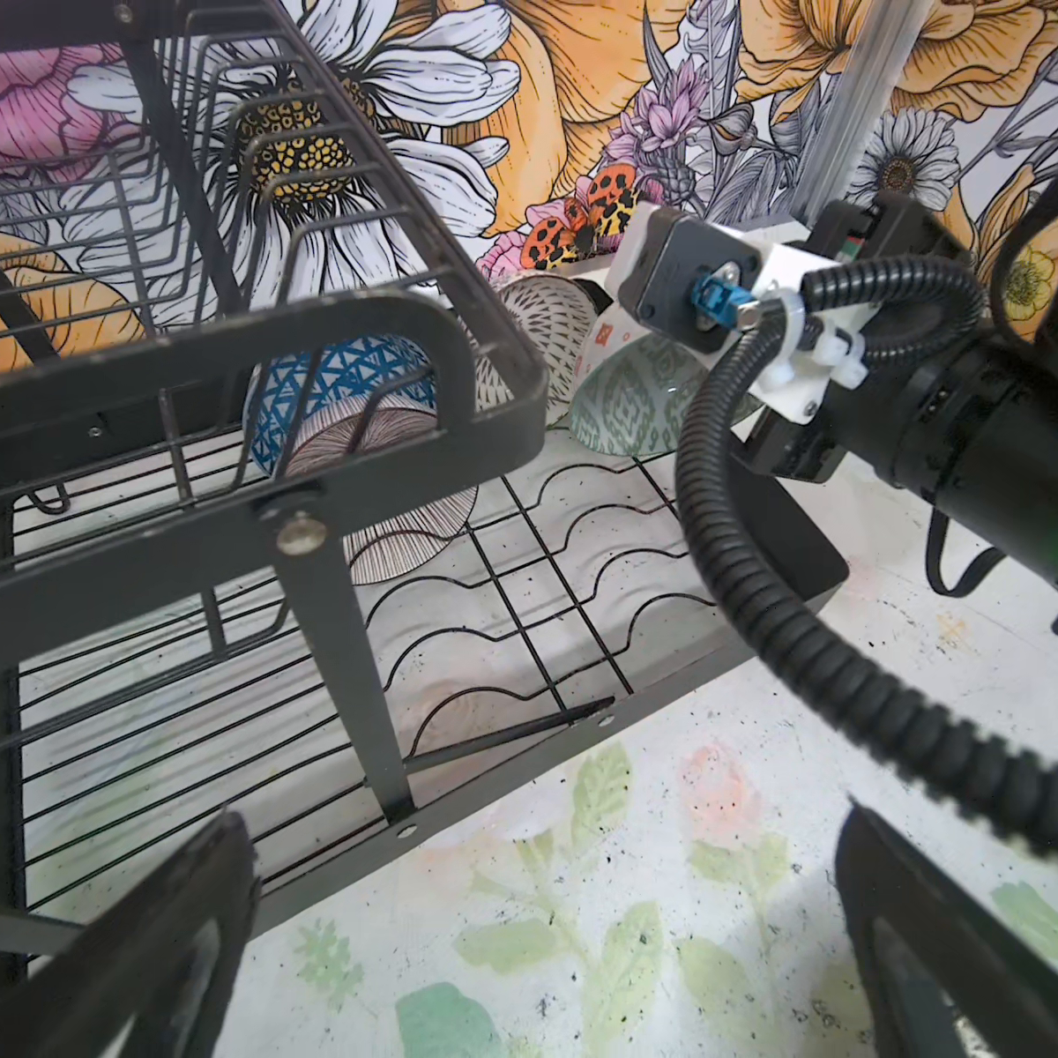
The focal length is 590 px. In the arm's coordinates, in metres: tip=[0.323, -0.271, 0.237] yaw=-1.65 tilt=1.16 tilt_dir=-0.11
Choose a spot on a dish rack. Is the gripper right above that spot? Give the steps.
Dish rack: pixel (113, 556)
Where the gripper would land: (501, 972)
Error right in the image: about -0.068 m
Error up in the image: about 0.032 m
Image right, in the arm's axes = (cos(yaw), sin(yaw)) = (cos(-1.65), sin(-1.65)) = (-0.079, -0.997)
Image up, in the arm's axes = (-sin(yaw), cos(yaw)) = (0.997, -0.079)
Move = error right * image right + error up * image up = -0.068 * (-0.079, -0.997) + 0.032 * (0.997, -0.079) = (0.037, 0.065) m
New position = tip + move = (0.323, -0.271) + (0.037, 0.065) = (0.360, -0.206) m
Length of the move = sqrt(0.037^2 + 0.065^2) = 0.075 m
Lined up (within 0.02 m)? 0.075 >= 0.02, so no
